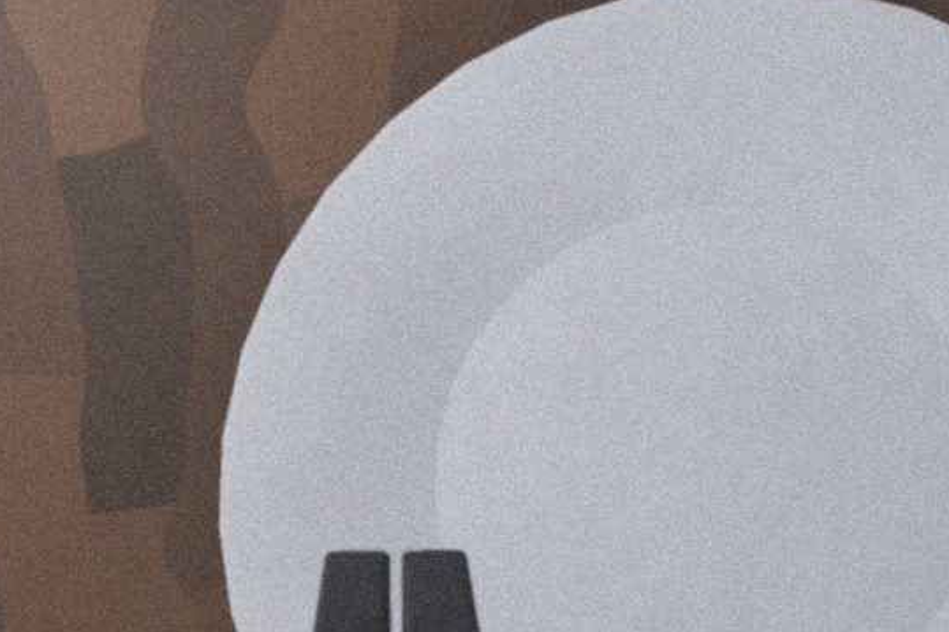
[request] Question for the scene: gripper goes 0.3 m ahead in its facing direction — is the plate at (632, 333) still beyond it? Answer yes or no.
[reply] no
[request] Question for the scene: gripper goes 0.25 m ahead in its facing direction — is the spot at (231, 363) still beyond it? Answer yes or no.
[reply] no
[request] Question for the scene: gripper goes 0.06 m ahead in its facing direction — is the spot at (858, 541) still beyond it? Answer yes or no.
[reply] yes
